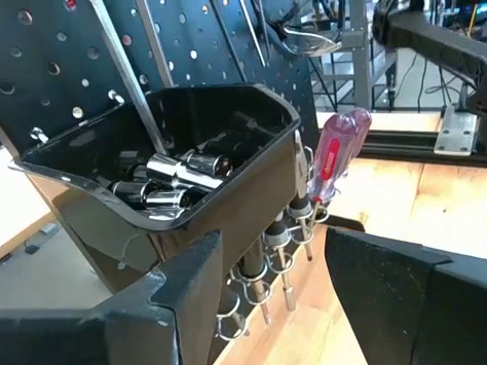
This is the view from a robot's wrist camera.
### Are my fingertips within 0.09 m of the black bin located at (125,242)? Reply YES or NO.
YES

